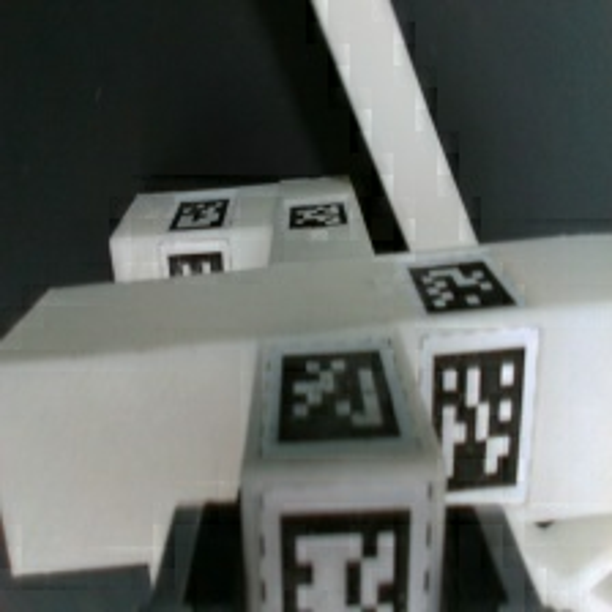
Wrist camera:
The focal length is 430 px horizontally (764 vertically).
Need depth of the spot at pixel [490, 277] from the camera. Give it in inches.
4.0in
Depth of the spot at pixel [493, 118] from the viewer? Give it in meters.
0.185m
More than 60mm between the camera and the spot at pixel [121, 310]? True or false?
true
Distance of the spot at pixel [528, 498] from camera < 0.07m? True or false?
false
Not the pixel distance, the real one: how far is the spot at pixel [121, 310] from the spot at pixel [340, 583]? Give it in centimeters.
6.9cm
